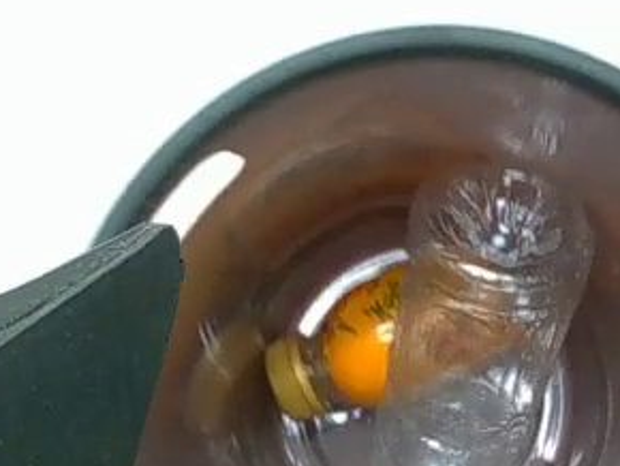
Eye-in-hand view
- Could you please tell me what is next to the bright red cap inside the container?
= The cap is actually gold-coloured, and it's next to something orange.
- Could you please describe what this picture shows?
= Looking down into a round, dark-rimmed container, one can see a clear plastic bottle lying over a small orange item with a gold-coloured cap, with a dark green gripper finger at the left edge.
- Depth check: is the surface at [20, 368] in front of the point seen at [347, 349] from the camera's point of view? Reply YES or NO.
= YES
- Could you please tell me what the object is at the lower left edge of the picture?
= It appears to be a dark green finger of the gripper.
